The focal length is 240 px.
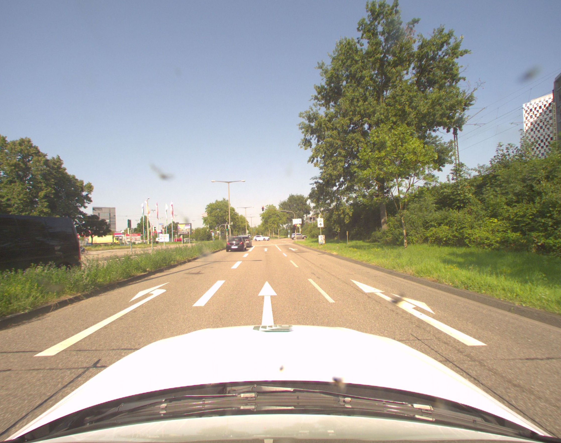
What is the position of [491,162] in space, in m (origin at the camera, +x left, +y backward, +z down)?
(-14.51, -17.61, -3.95)

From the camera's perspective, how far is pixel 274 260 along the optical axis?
14.6 m

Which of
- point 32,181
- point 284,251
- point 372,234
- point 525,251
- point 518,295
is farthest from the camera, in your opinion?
point 32,181

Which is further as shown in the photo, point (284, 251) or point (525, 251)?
point (284, 251)

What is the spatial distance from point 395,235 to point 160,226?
38.3 metres

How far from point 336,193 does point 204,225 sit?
2259 inches

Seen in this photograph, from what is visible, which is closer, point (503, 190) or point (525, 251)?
point (525, 251)

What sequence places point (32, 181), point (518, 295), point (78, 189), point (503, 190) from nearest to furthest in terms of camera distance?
1. point (518, 295)
2. point (503, 190)
3. point (32, 181)
4. point (78, 189)

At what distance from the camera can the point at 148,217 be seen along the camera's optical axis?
6173 centimetres

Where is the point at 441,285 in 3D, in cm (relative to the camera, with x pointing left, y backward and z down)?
(-416, -639, 165)

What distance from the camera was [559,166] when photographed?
12600 millimetres

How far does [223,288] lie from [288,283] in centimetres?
208

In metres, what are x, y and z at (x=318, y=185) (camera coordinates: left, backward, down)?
(-4.33, -28.65, -4.09)

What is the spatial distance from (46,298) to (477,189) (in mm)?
24634

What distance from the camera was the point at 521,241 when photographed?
1063cm

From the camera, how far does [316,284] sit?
743 centimetres

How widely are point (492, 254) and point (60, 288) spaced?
1461 cm

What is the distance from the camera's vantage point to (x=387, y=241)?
22.4 m

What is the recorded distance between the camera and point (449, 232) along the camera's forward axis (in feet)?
48.7

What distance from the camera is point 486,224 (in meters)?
13.4

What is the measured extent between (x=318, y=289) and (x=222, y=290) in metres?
2.68

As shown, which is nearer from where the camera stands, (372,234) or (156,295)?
(156,295)

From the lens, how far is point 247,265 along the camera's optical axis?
40.2 feet
